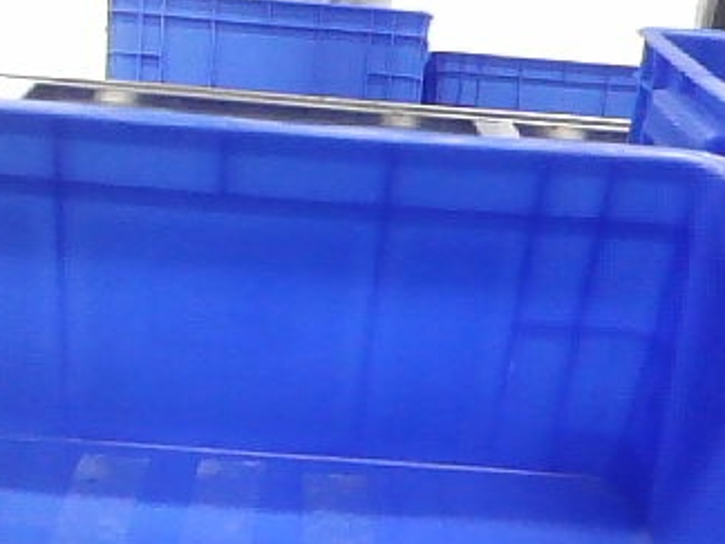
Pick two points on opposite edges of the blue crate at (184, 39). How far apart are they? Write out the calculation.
Physical size: about 33.1 cm
Edge pixels: (107, 32), (426, 57)
Apparent size = sqrt((426 - 107)^2 + (57 - 32)^2) = 320 px
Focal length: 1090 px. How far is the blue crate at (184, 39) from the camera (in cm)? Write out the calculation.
Distance = focal length * physical size / apparent size = 1090 * 33.1 / 320 = 112.7 cm
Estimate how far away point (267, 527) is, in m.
0.449
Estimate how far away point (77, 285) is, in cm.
45.8
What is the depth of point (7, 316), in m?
0.465
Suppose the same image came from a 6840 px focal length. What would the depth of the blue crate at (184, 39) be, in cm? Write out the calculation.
Distance = focal length * physical size / apparent size = 6840 * 33.1 / 320 = 707.5 cm
